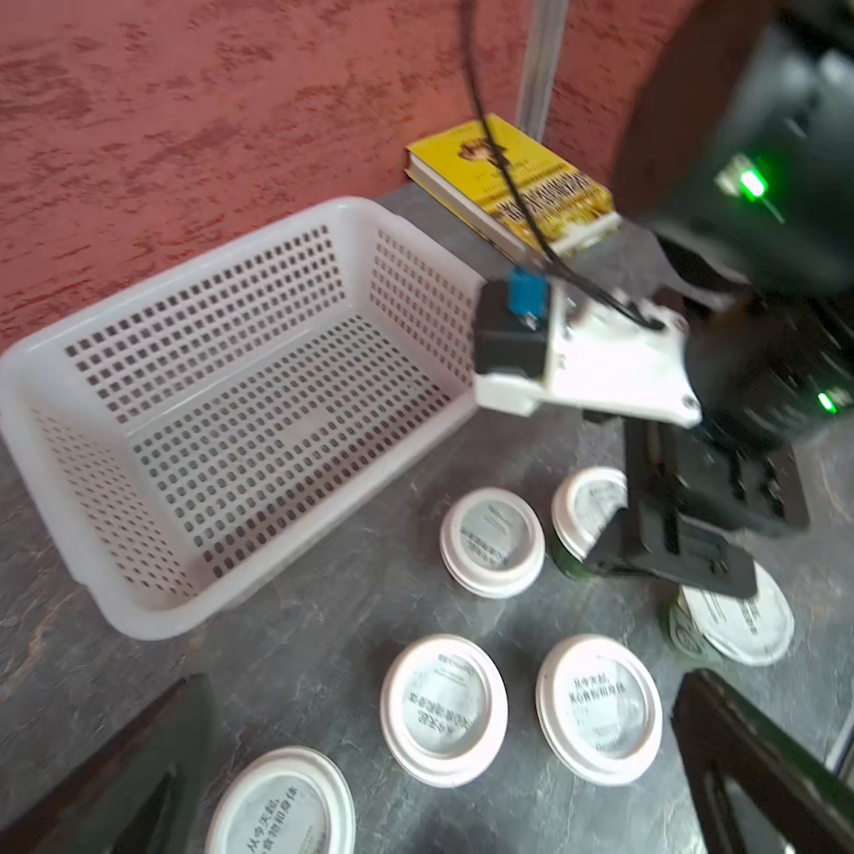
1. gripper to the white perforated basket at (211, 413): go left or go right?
Left.
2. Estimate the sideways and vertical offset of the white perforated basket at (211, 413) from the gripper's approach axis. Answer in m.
0.222 meters left and 0.109 meters down.
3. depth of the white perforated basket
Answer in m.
0.453 meters.
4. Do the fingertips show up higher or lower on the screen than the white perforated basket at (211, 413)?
Lower.
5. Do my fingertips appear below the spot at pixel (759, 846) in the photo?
No.
